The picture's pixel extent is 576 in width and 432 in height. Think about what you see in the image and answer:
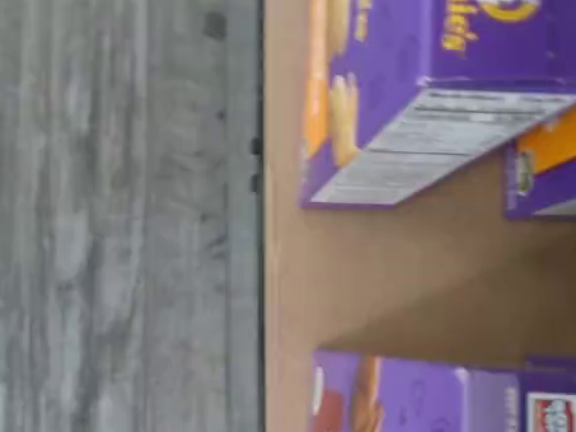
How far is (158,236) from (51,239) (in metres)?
0.061

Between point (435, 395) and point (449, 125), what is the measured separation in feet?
0.260

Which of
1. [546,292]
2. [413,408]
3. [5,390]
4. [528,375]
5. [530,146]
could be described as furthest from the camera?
[5,390]

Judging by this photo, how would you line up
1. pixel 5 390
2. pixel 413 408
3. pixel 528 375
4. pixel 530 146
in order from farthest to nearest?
pixel 5 390, pixel 530 146, pixel 413 408, pixel 528 375

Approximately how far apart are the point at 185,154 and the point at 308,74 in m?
0.123

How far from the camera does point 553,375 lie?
0.183 meters

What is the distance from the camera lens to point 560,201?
345mm

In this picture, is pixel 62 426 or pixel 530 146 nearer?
pixel 530 146

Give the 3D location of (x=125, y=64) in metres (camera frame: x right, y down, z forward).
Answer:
(-0.098, -0.091, 0.456)

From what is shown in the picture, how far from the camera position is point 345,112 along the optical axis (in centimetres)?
27.5

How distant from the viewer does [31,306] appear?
42.7cm

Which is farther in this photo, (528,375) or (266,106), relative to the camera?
(266,106)

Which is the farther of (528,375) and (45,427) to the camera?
(45,427)

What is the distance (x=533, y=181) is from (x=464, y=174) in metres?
0.039

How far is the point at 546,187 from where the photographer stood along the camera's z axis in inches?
13.98

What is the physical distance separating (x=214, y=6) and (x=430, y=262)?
20.7 centimetres

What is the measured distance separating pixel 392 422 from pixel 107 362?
240mm

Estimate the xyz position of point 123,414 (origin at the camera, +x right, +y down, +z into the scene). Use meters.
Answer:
(-0.092, 0.111, 0.427)

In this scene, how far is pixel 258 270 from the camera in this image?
446 mm

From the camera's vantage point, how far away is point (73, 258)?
435mm

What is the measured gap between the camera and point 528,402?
0.180m

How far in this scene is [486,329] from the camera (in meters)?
0.387

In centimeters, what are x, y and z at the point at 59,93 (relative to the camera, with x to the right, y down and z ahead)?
(-13.5, -7.2, 44.7)
